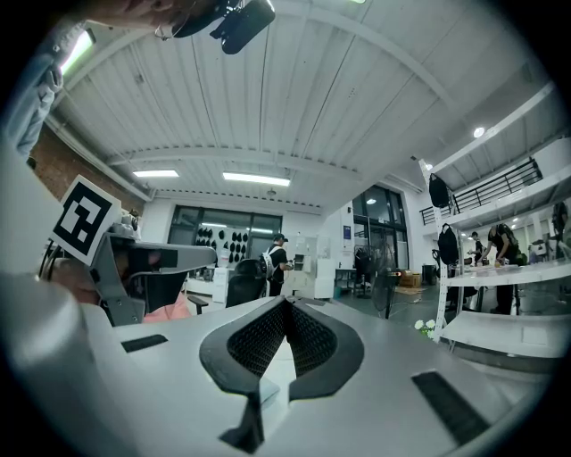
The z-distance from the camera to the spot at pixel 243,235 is 392.9 cm.
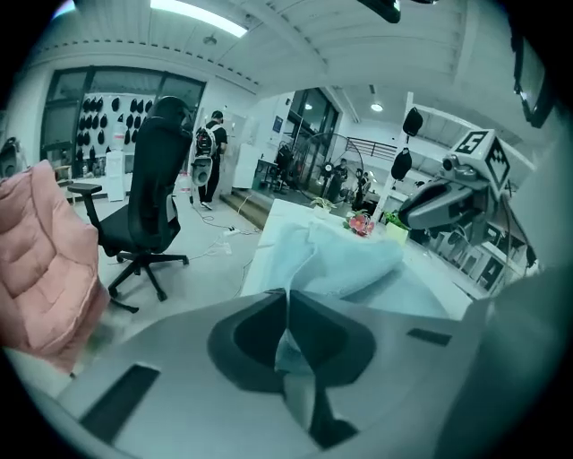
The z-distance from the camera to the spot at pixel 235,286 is 96.3 cm.
